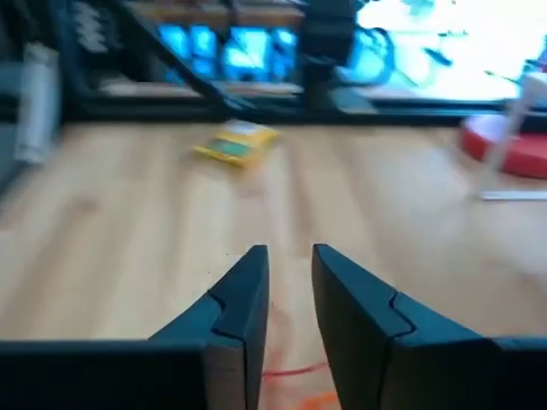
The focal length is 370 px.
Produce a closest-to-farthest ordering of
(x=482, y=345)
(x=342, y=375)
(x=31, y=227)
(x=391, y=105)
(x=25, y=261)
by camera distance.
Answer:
1. (x=482, y=345)
2. (x=342, y=375)
3. (x=25, y=261)
4. (x=31, y=227)
5. (x=391, y=105)

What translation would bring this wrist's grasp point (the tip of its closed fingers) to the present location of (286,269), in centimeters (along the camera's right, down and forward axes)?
(0.4, 3.6, 20.5)

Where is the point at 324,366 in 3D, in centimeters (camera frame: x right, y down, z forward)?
(3.3, 10.6, 24.5)

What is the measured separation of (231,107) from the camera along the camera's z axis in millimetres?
531

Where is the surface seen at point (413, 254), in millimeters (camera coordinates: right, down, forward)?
(125, 44, 337)

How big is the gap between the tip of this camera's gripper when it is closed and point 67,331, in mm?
219

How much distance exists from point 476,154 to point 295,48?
0.906ft

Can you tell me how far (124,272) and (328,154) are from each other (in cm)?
29.1

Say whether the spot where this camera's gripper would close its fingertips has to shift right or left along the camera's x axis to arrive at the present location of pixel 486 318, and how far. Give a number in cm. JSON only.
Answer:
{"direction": "right", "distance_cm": 15.3}

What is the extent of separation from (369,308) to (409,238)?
0.306 m

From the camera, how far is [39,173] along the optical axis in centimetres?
41.2

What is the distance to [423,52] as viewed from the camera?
12.518 ft

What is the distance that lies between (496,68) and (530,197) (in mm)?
3846

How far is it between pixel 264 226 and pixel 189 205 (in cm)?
8.3

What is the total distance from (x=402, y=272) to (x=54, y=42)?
0.484 m

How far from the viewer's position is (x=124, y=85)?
0.624 m

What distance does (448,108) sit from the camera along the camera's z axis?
23.86 inches

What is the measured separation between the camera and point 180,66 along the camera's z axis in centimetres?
48.7

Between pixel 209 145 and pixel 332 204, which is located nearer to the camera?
pixel 332 204

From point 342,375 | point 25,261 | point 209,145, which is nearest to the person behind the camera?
point 342,375

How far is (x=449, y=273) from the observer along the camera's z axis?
32.0 centimetres

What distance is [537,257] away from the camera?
1.122ft

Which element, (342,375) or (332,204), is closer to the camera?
(342,375)

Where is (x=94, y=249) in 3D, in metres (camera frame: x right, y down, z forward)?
(-0.157, 0.039, 0.319)

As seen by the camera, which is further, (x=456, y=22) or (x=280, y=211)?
(x=456, y=22)

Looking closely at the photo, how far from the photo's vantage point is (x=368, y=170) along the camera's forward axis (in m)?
0.453

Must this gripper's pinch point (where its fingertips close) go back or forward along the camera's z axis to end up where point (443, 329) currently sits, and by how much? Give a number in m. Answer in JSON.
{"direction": "back", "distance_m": 0.047}
